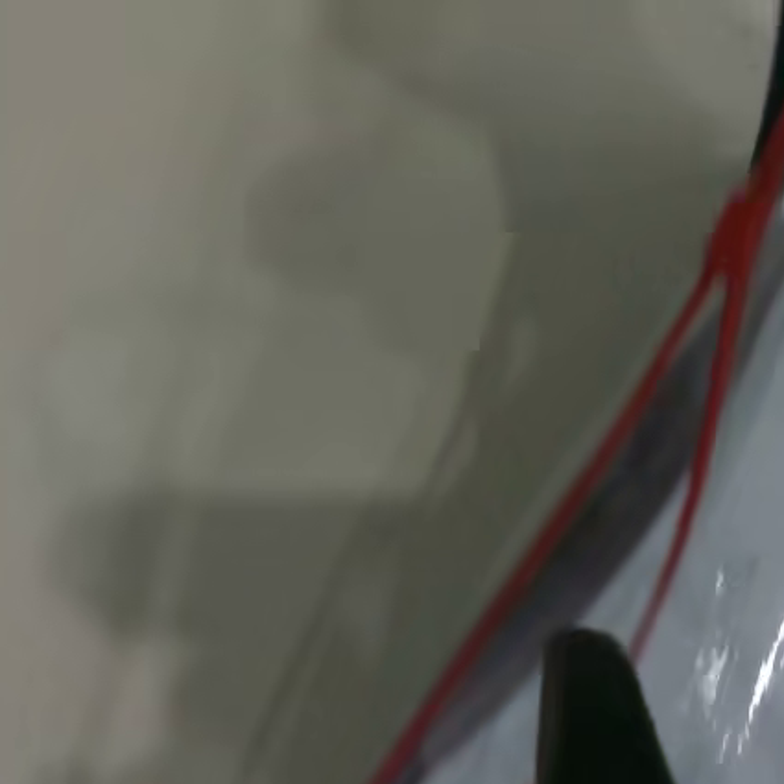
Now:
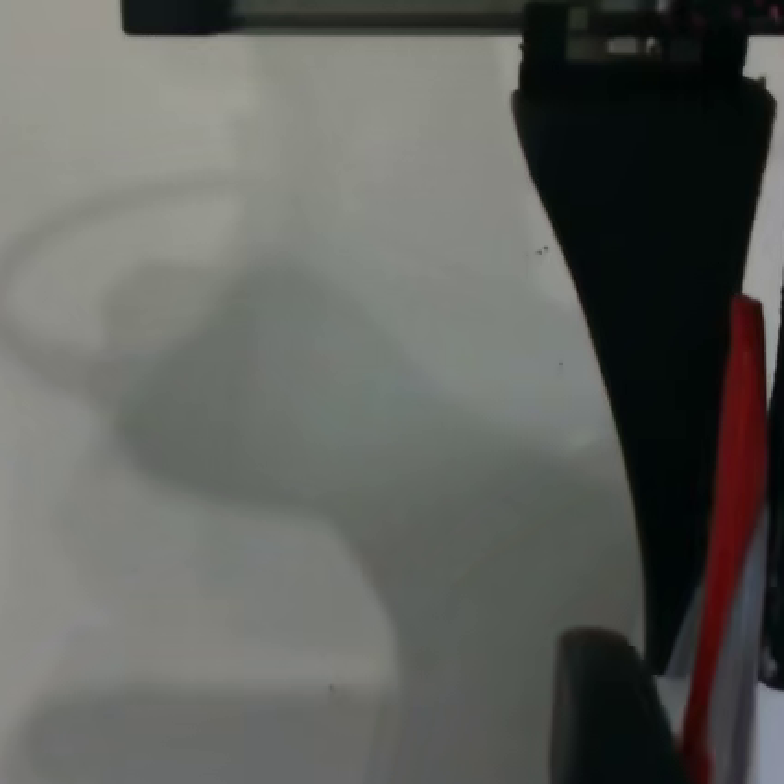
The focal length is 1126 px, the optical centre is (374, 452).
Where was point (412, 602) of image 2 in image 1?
[556, 318]
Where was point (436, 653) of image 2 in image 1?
[566, 365]
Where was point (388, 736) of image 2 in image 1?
[510, 422]
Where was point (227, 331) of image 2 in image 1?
[448, 46]
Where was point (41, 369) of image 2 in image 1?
[283, 45]
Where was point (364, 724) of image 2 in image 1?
[493, 407]
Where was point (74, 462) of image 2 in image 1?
[297, 132]
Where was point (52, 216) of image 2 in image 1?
out of view
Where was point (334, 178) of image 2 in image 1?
out of view
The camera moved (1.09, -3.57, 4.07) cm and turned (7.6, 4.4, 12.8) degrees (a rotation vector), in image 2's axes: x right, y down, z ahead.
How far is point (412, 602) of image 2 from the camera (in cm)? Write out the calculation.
Match in image 1: (556, 318)
Lens distortion: small
Without the rotation = (556, 318) rotated by (-7.6, -4.4, -12.8) degrees = (451, 441)
Shift in y = 441 - 602 = -161 px
Pixels from centre = 441 - 452 = -11 px
Depth = (focal length * move down - pixels from centre * move ahead) / shift = (1126 * (-3.57) - (-11) * 4.07) / (-161) = (-4019.82 - (-44.77)) / (-161) = -3975.05 / (-161) = 24.7 cm
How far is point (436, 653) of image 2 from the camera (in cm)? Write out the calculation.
Match in image 1: (566, 365)
Lens distortion: small
Without the rotation = (566, 365) rotated by (-7.6, -4.4, -12.8) degrees = (471, 483)
Shift in y = 483 - 653 = -170 px
Pixels from centre = 483 - 452 = 31 px
Depth = (focal length * move down - pixels from centre * move ahead) / shift = (1126 * (-3.57) - 31 * 4.07) / (-170) = (-4019.82 - 126.17) / (-170) = -4145.99 / (-170) = 24.4 cm
